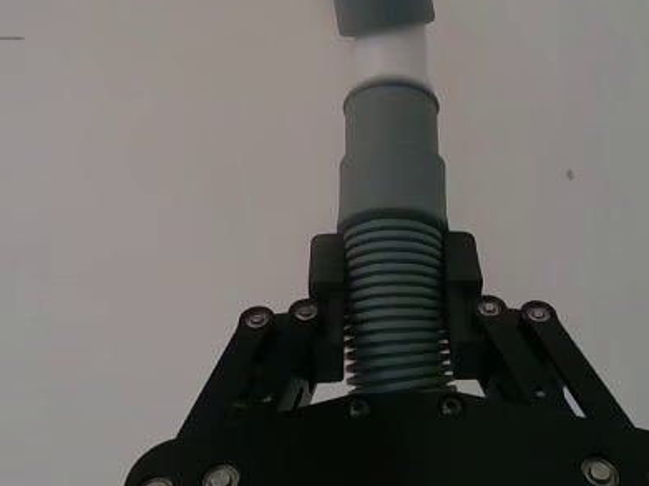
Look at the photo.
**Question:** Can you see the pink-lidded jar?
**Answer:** no

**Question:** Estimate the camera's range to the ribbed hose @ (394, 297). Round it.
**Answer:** ~17 centimetres

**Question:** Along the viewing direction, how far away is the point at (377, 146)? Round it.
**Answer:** ~18 centimetres

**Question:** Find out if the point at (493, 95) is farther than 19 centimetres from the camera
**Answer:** yes

